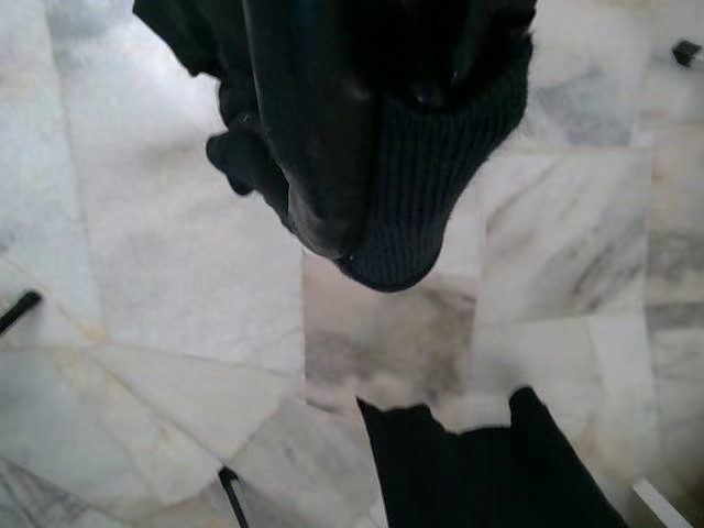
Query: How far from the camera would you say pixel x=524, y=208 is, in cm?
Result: About 74.6cm.
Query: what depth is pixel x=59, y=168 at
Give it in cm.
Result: The depth is 62.5cm.
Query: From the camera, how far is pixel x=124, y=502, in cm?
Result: 84.3cm or so.
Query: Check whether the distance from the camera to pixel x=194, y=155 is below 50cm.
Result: no
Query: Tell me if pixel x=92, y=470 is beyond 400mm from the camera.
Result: yes
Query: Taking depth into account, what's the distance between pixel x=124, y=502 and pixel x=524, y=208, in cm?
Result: approx 91.6cm
